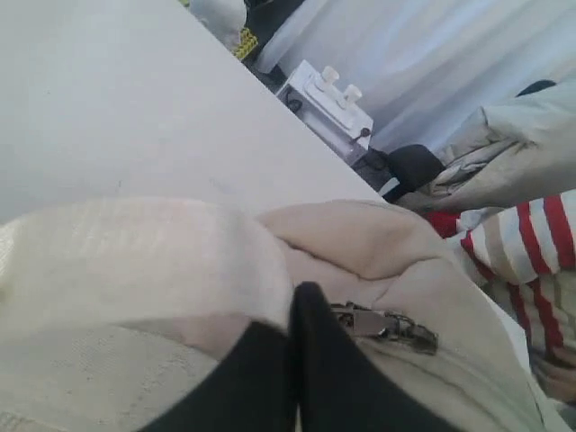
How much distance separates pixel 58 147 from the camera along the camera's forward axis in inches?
14.48

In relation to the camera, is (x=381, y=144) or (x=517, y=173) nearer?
(x=517, y=173)

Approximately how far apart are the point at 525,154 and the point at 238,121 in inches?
38.75

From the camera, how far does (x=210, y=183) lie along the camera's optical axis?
45.4cm

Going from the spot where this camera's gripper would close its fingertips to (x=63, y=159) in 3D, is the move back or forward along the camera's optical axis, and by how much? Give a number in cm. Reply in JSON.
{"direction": "forward", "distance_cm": 24.4}

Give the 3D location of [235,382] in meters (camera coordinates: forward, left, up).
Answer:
(0.072, 0.008, -0.030)

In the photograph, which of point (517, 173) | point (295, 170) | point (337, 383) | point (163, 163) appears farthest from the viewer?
point (517, 173)

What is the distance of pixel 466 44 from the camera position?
2.542 metres

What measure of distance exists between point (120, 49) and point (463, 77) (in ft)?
8.421

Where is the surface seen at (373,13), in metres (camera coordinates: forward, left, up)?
(2.875, -0.555, 1.173)

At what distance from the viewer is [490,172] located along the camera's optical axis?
1.281 m

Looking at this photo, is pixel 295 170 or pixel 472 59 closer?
pixel 295 170

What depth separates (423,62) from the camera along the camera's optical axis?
2.795 m

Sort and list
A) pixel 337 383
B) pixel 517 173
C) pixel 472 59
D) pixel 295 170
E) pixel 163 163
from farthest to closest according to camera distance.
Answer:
1. pixel 472 59
2. pixel 517 173
3. pixel 295 170
4. pixel 163 163
5. pixel 337 383

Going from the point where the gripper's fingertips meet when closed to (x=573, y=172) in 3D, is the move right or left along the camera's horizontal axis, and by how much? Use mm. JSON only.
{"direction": "right", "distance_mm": 762}

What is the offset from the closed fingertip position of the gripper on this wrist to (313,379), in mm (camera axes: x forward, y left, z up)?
(-46, -3, 2)

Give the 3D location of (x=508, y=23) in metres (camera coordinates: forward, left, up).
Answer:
(2.335, -1.153, 0.898)

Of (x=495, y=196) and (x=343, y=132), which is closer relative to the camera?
(x=495, y=196)

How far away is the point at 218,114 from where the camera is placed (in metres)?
0.538

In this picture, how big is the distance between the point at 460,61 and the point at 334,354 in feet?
9.419

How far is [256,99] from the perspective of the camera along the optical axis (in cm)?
61.8

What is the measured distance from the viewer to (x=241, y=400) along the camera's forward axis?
0.217ft

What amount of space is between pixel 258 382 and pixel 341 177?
564 mm

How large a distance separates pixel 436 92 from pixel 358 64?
56.7 centimetres

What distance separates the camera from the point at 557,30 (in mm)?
2200

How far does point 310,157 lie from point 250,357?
0.539m

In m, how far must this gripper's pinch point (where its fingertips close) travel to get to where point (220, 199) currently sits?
0.339
